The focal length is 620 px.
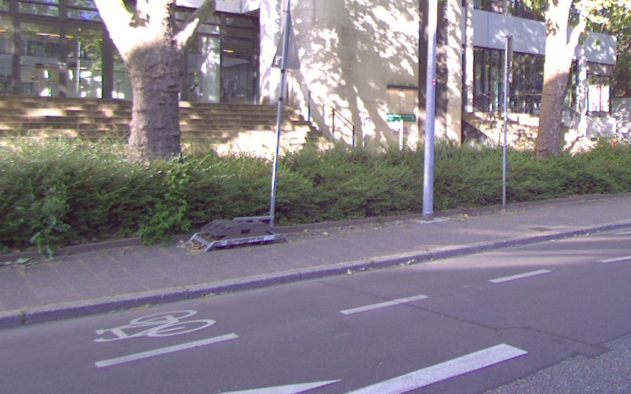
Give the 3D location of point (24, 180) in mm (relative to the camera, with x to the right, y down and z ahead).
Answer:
(-3218, -209, 7652)

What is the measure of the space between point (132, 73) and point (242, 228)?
2.60 metres

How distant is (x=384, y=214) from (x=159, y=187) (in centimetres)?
363

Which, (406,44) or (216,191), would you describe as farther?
(406,44)

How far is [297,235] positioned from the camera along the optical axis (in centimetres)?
898

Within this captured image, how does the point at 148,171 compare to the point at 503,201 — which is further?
the point at 503,201

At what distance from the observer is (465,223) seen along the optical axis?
9.95 m

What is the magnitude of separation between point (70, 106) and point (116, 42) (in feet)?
24.5

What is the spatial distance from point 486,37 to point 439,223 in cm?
2099

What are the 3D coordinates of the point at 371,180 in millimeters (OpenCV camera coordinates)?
(962, -265, 10654)

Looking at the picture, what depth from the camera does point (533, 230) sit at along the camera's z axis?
31.3ft

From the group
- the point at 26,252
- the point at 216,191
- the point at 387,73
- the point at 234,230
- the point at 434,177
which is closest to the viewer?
the point at 26,252

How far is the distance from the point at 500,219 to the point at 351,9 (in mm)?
10699

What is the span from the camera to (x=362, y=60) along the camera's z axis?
63.4ft

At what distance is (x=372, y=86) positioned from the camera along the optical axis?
1961cm

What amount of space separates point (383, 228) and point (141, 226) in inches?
135

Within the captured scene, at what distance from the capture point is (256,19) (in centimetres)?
2290

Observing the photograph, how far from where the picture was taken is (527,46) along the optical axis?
98.9ft

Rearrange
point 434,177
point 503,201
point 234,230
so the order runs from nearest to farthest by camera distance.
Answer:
point 234,230 → point 434,177 → point 503,201

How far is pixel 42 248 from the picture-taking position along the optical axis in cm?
769

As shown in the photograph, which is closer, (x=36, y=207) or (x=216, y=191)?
(x=36, y=207)

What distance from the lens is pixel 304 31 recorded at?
19034mm

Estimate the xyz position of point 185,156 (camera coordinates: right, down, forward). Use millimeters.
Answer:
(-1880, -593, 9623)
